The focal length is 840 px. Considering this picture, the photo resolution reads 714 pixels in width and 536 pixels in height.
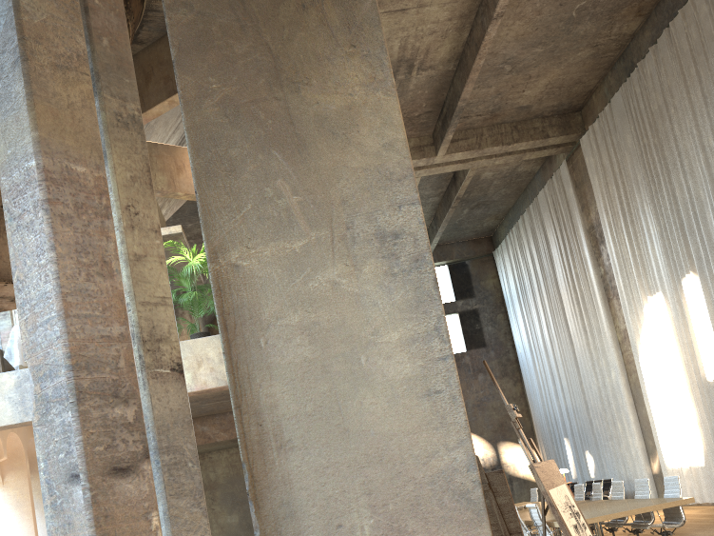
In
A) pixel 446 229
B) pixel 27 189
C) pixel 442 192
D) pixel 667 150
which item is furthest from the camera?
pixel 446 229

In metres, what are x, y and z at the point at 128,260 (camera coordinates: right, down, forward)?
(-1.41, -0.04, 5.18)

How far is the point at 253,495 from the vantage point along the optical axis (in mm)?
3782

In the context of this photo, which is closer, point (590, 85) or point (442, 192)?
point (590, 85)

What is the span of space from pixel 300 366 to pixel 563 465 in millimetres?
22290

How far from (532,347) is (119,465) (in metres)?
23.8

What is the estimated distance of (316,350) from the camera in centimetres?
400

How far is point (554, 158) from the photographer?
22428 mm

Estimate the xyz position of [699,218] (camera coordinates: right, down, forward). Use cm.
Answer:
(616, -87, 1537)

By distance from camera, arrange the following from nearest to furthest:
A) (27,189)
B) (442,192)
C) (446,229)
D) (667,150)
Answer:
(27,189) → (667,150) → (442,192) → (446,229)

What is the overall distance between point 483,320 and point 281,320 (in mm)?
25083

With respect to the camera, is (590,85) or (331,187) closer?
(331,187)

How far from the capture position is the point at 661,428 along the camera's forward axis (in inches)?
711

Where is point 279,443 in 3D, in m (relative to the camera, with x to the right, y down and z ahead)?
(-0.37, 0.82, 3.86)

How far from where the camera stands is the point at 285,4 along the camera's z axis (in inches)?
177

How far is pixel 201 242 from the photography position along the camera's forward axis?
22175 mm

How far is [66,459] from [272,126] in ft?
6.53

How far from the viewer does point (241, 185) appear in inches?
166

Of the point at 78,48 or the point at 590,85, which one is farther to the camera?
the point at 590,85

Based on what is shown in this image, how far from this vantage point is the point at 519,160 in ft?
69.3

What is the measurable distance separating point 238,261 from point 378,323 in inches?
29.5

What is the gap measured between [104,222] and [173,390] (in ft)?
6.11

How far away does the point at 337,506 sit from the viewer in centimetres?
379
